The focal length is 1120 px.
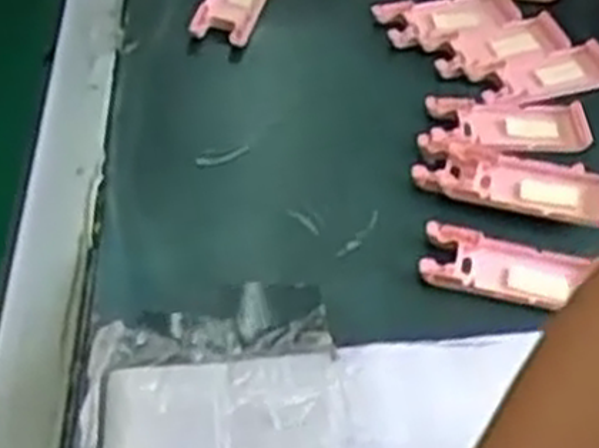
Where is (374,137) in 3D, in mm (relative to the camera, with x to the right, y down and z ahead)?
(48, -56, 721)

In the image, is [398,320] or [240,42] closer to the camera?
[398,320]

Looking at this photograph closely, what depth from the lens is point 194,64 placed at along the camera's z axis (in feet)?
2.47

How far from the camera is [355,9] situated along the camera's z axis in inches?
31.92

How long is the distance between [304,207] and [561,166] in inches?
6.51

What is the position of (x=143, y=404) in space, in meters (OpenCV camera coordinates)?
(-0.076, 0.087, 0.550)

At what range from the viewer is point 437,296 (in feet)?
2.09

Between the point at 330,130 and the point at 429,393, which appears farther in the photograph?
the point at 330,130

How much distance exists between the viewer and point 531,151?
0.71 meters

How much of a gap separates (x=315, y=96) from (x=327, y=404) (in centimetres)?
25.0

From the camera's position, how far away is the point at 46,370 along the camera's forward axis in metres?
0.58

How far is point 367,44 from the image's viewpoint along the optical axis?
78.5 centimetres

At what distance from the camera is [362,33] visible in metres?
0.79

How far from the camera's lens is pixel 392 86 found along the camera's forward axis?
29.75 inches

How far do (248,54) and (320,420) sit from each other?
30.1 centimetres

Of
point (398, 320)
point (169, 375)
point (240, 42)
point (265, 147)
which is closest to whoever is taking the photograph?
point (169, 375)

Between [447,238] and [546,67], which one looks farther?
[546,67]

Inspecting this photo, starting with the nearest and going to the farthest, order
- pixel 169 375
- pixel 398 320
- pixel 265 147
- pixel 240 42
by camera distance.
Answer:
1. pixel 169 375
2. pixel 398 320
3. pixel 265 147
4. pixel 240 42

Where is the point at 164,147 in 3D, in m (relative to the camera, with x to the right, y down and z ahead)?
(-0.082, -0.047, 0.683)

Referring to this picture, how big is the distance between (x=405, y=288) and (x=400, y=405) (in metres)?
0.09

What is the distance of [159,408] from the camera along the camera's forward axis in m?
0.55

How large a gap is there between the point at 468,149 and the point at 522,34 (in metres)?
0.14

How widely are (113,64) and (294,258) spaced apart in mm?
200
